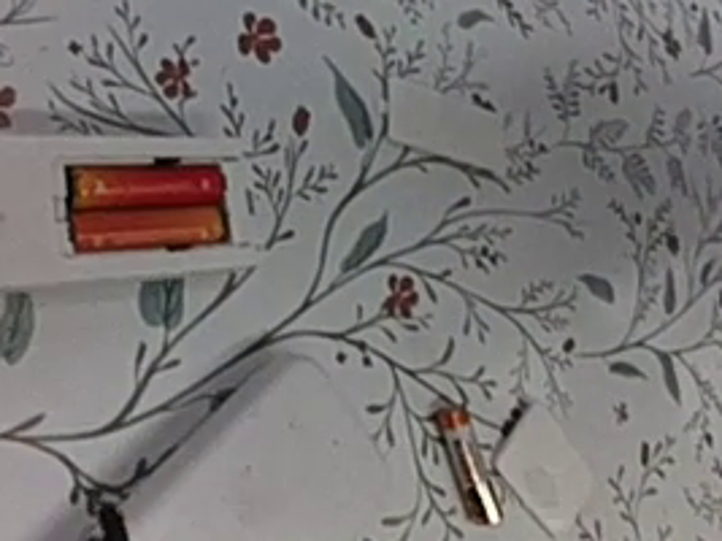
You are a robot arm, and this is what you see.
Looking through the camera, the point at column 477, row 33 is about 14 in away.
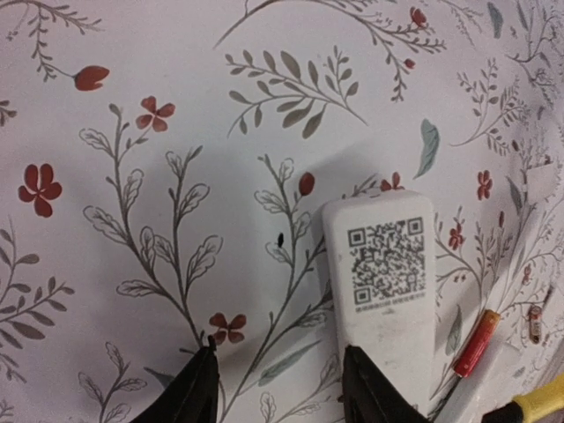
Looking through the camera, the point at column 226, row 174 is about 4 in away.
